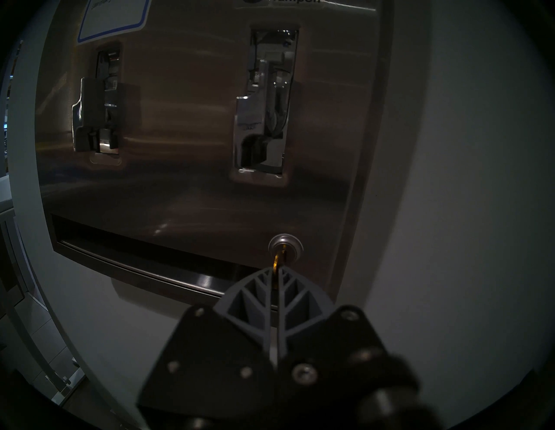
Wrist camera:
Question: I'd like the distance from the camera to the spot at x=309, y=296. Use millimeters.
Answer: ~93 millimeters

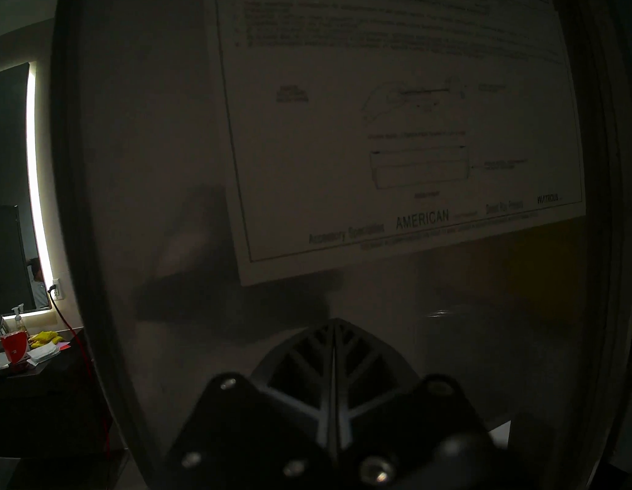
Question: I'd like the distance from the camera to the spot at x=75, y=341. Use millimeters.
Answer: ~1481 millimeters

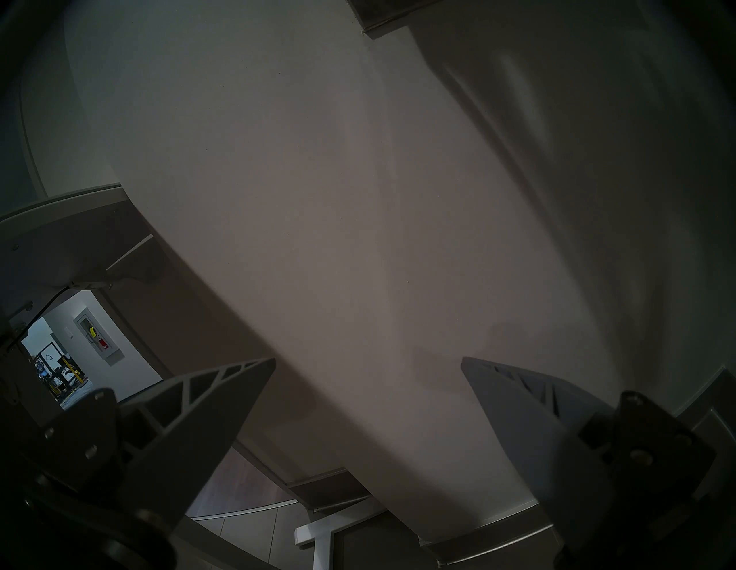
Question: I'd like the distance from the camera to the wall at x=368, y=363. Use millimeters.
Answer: ~342 millimeters

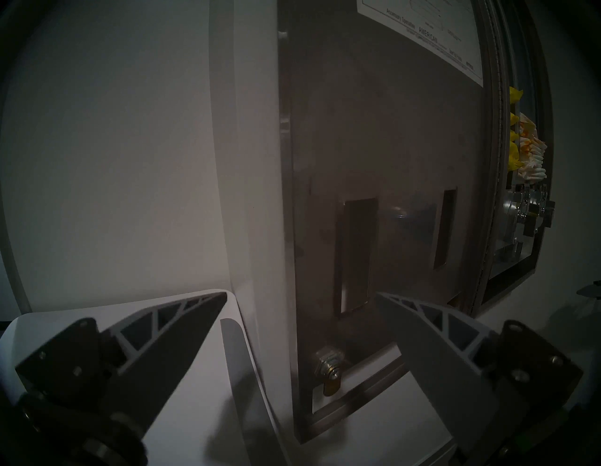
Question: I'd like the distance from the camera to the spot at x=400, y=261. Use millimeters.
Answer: ~188 millimeters

